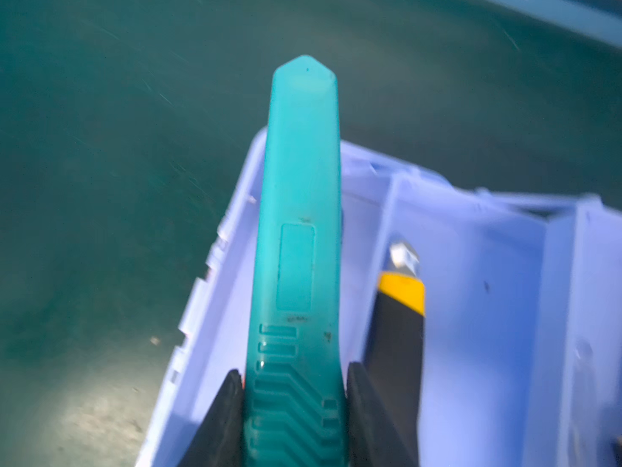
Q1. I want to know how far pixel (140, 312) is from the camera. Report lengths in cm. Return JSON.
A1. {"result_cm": 23.6}

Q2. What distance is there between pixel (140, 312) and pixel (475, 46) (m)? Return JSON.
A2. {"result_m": 0.438}

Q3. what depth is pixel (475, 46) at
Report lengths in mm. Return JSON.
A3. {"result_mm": 340}

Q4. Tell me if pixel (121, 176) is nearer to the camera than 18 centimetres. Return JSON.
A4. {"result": false}

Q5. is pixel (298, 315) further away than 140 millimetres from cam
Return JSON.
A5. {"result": false}

